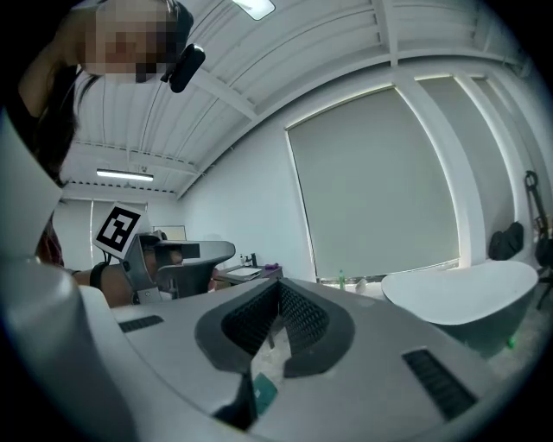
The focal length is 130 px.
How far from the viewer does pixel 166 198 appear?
351.4 cm

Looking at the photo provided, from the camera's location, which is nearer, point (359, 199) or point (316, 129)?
point (359, 199)

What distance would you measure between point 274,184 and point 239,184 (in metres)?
0.696

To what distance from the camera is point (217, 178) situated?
8.062 feet

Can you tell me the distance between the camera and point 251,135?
6.330 feet

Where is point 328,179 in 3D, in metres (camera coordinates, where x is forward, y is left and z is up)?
(1.394, -0.572, 0.426)

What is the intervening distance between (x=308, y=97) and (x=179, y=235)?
4.554 meters

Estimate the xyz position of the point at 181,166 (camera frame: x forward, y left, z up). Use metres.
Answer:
(2.398, 2.157, 1.142)

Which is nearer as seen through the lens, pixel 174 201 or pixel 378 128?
pixel 378 128

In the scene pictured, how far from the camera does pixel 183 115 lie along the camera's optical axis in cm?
137.5

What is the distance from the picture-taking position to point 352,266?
122.6 centimetres

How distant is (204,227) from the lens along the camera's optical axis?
2759 mm

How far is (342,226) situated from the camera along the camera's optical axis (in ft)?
4.285

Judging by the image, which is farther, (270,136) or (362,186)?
(270,136)

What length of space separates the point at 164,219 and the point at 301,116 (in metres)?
4.505

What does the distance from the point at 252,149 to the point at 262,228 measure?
4.036ft

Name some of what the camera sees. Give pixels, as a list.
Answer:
- dustpan (263, 393)

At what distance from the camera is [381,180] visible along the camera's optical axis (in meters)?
1.084
